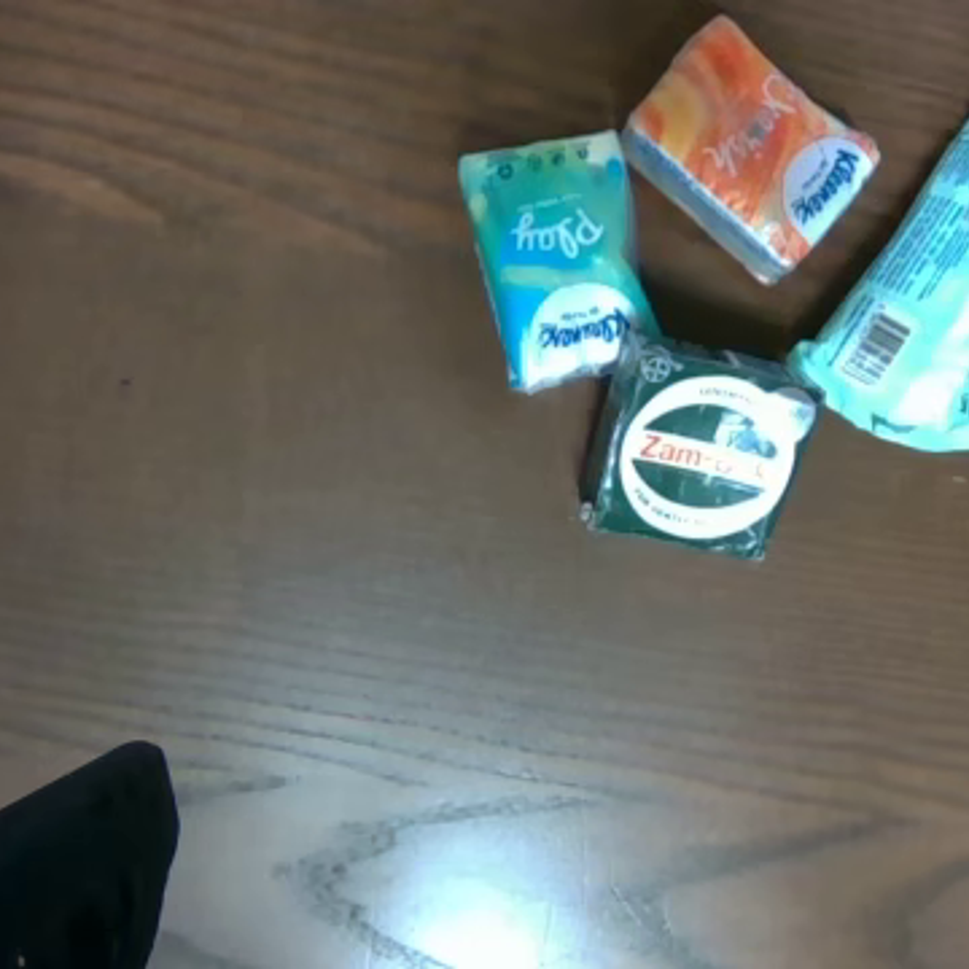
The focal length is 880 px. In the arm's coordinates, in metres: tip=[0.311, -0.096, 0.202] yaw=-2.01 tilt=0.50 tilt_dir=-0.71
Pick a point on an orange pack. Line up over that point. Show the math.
Orange pack: pixel (763, 165)
Spot straight below the gripper: (501, 595)
Error right in the image ≈ 0.081 m
Error up in the image ≈ 0.143 m
Image right, in the arm's axes = (cos(yaw), sin(yaw)) = (cos(-2.01), sin(-2.01)) = (-0.425, -0.905)
Image up, in the arm's axes = (-sin(yaw), cos(yaw)) = (0.905, -0.425)
Move = error right × image right + error up × image up = 0.081 × (-0.425, -0.905) + 0.143 × (0.905, -0.425) = (0.095, -0.134) m
Goal = tip + move = (0.311, -0.096) + (0.095, -0.134) = (0.406, -0.230) m
Distance to move = √(0.095² + (-0.134)²) = 0.164 m
Lined up to begin with (within 0.02 m)? 0.164 ≥ 0.02, so no
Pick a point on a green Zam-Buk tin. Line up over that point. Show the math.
Green Zam-Buk tin: pixel (709, 413)
Spot straight below the gripper: (501, 595)
Error right in the image ≈ 0.062 m
Error up in the image ≈ 0.061 m
Image right, in the arm's axes = (cos(yaw), sin(yaw)) = (cos(-2.01), sin(-2.01)) = (-0.425, -0.905)
Image up, in the arm's axes = (-sin(yaw), cos(yaw)) = (0.905, -0.425)
Move = error right × image right + error up × image up = 0.062 × (-0.425, -0.905) + 0.061 × (0.905, -0.425) = (0.029, -0.082) m
Goal = tip + move = (0.311, -0.096) + (0.029, -0.082) = (0.340, -0.178) m
Distance to move = √(0.029² + (-0.082)²) = 0.087 m
Lined up to begin with (within 0.02 m)? 0.087 ≥ 0.02, so no
